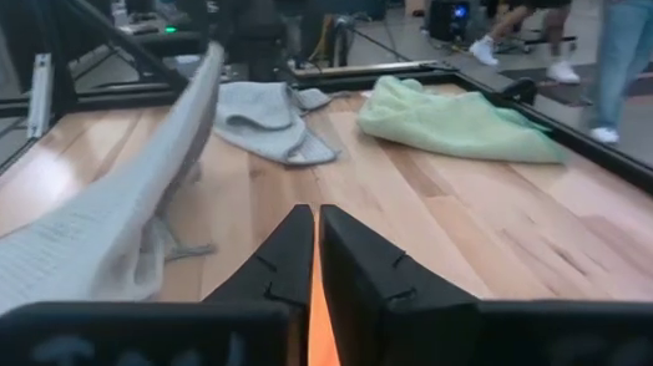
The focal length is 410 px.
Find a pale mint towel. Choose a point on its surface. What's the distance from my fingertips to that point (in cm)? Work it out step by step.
Where the fingertips would meet: at (315, 219), depth ≈ 10.9 cm
Pale mint towel: at (455, 126), depth ≈ 52.8 cm
Forward = object depth − fingertip depth = 52.8 − 10.9 = 41.9 cm
Right of the fingertips ≈ 22.4 cm
Down from the fingertips ≈ -5.0 cm
Total distance = √(forward² + right² + down²) = √(41.9² + 22.4² + (-5.0)²) = 47.8 cm
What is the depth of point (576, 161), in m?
0.475
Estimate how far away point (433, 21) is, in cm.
475.7
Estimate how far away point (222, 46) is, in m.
0.342
